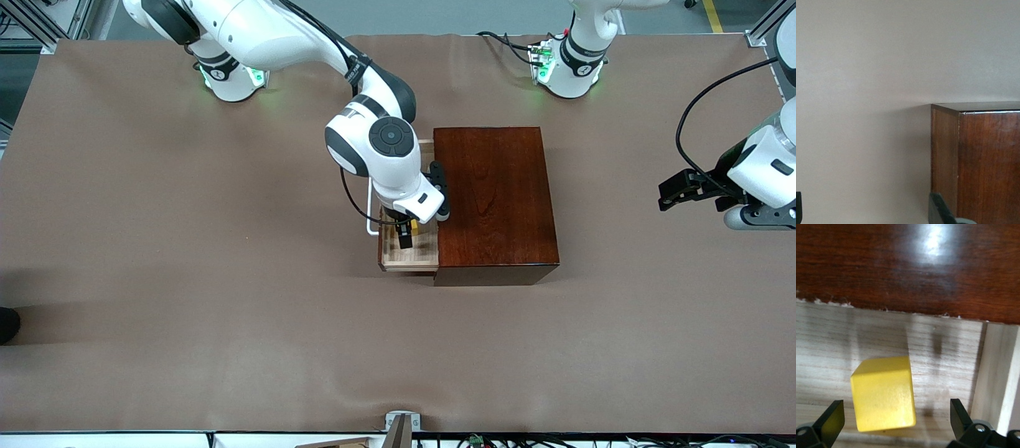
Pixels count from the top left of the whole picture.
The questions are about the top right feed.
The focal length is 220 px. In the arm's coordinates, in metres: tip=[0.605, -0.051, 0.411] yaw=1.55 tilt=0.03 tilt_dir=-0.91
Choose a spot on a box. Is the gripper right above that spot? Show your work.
Box: pixel (999, 165)
Going straight down, the gripper lands at: (878, 129)
Offset right in the image ≈ 0.213 m
Offset up in the image ≈ -0.038 m
Image right, in the arm's axes = (cos(yaw), sin(yaw)) = (cos(1.55), sin(1.55)) = (0.021, 1.000)
Image up, in the arm's axes = (-sin(yaw), cos(yaw)) = (-1.000, 0.021)
Move = offset right × image right + offset up × image up = 0.213 × (0.021, 1.000) + (-0.038) × (-1.000, 0.021) = (0.042, 0.212) m
New position = tip + move = (0.605, -0.051) + (0.042, 0.212) = (0.647, 0.161) m
Length of the move = √(0.042² + 0.212²) = 0.216 m
Lined up (within 0.02 m)? 0.216 ≥ 0.02, so no
